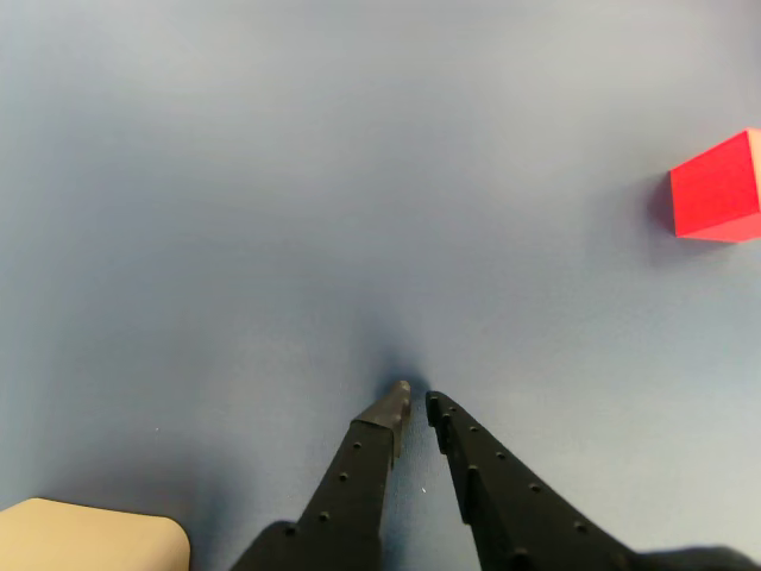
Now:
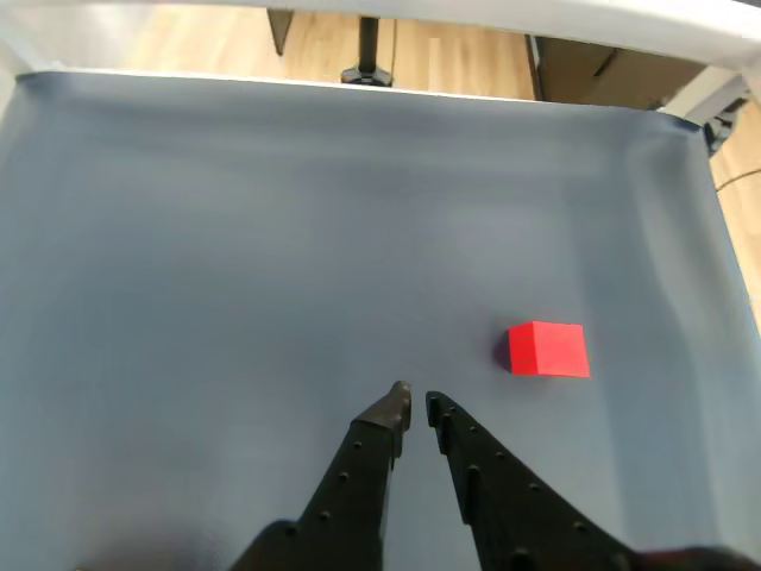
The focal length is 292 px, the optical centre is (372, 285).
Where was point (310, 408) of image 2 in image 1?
[354, 297]
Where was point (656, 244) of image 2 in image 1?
out of view
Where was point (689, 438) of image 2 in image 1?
out of view
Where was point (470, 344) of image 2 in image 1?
[622, 207]
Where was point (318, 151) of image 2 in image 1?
out of view
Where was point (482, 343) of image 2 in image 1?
[643, 205]
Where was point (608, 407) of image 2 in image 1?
out of view
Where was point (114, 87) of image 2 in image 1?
out of view
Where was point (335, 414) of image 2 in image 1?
[393, 308]
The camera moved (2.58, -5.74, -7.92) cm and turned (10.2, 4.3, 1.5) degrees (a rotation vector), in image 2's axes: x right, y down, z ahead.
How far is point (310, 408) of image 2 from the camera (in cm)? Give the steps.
In image 1: (354, 297)
Lens distortion: small
Corrected for the turn = (354, 297) rotated by (-10.2, -4.3, -1.5) degrees = (332, 351)
Disparity in y = 351 - 408 = -57 px
Pixels from centre = 351 - 285 = 66 px
Depth = (focal length × move down - pixels from centre × move ahead) / disparity = (292 × (-5.74) - 66 × (-7.92)) / (-57) = (-1676.08 - (-522.72)) / (-57) = -1153.36 / (-57) = 20.2 cm
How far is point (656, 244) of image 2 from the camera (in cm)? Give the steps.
In image 1: out of view, so can't triangulate
Estimated depth ≈ 24.2 cm
